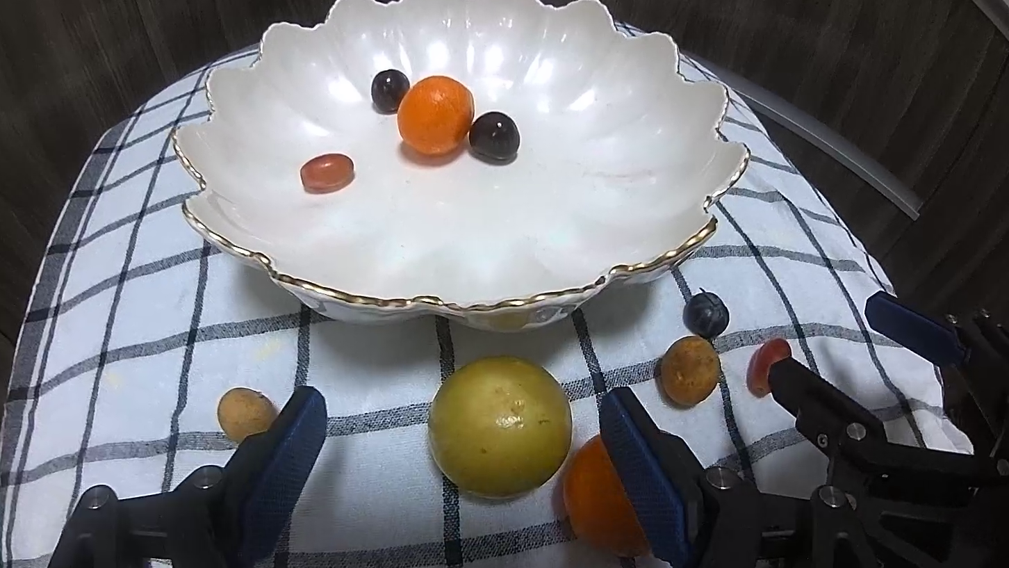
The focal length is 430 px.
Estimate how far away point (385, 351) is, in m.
0.176
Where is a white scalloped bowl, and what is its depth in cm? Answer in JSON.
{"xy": [615, 177], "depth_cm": 22.4}
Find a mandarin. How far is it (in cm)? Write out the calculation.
Location: (438, 108)
Opposite edges: (402, 99), (468, 132)
Size in the image = √((468 − 402)² + (132 − 99)²) = 74 px
Actual size ≈ 3.9 cm
Depth = focal length × actual size / size in the image = 430 × 3.9 / 74 = 22.7 cm
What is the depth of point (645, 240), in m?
0.173
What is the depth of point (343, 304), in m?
0.113
